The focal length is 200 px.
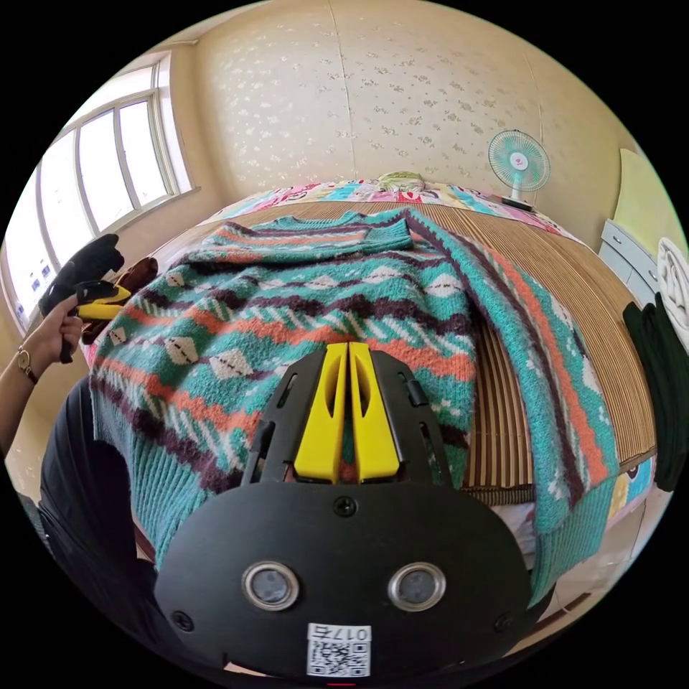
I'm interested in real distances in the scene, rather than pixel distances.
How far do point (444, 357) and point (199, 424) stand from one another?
219 millimetres

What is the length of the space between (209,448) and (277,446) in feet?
0.377

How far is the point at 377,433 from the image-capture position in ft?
0.233

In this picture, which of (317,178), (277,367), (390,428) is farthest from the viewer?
(317,178)

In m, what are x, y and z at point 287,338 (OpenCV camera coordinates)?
(-0.058, -0.014, 0.200)

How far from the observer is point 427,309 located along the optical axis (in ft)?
0.664

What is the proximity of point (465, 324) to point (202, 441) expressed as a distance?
0.857 feet

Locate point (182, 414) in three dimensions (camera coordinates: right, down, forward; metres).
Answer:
(-0.148, 0.057, 0.145)

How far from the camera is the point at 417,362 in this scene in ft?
0.501

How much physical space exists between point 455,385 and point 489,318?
0.077m

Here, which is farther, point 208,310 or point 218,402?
point 208,310

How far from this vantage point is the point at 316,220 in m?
0.522

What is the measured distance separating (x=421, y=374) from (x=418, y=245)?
258 mm

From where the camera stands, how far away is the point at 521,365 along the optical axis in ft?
0.374

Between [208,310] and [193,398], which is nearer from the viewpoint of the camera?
[193,398]

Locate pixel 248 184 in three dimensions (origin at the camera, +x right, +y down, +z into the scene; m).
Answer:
(-0.962, -1.692, 1.476)

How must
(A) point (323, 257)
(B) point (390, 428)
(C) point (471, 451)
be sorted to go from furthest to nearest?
1. (A) point (323, 257)
2. (C) point (471, 451)
3. (B) point (390, 428)

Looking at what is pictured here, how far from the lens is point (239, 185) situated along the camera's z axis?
148.1 cm

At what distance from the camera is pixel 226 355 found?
18.5cm

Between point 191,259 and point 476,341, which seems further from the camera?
point 191,259

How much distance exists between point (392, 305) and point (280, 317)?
4.80 inches

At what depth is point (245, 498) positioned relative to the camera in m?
0.044

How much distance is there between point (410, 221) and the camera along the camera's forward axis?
0.310 metres
